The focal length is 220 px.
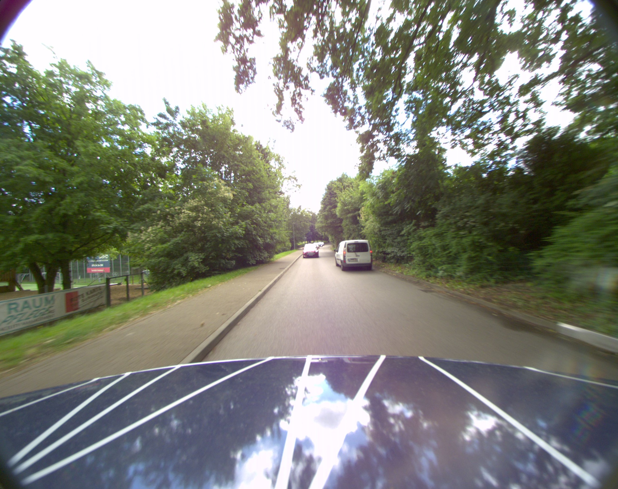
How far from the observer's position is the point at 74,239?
10.9 m

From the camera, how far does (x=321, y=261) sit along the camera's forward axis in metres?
20.6

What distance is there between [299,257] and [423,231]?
17.5 meters

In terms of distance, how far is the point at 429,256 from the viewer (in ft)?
27.0

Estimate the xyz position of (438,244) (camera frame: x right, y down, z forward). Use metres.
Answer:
(4.38, -0.07, 7.41)

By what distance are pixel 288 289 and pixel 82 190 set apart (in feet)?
44.3

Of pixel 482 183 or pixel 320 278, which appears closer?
pixel 482 183

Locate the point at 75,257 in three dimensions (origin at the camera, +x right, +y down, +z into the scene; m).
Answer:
(-12.31, 0.55, 11.39)

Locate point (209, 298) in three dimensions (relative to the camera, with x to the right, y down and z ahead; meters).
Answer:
(-3.10, 1.58, 6.70)

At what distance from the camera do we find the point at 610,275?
3.11 meters

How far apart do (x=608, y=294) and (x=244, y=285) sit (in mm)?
9036

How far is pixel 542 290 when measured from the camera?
193 inches

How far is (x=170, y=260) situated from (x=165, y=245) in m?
0.73

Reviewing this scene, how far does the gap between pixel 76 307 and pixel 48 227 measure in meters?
4.06

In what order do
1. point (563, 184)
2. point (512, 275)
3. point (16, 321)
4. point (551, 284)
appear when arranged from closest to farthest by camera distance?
1. point (551, 284)
2. point (512, 275)
3. point (563, 184)
4. point (16, 321)

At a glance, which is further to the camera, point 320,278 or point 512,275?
point 320,278

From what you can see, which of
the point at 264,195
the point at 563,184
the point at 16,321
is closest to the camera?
the point at 563,184

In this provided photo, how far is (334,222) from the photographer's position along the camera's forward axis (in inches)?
1197

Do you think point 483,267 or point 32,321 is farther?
point 32,321

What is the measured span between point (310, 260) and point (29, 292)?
74.3ft

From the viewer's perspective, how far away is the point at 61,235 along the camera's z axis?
11795 mm

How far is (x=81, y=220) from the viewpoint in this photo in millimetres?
12722

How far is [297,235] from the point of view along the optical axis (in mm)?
52367
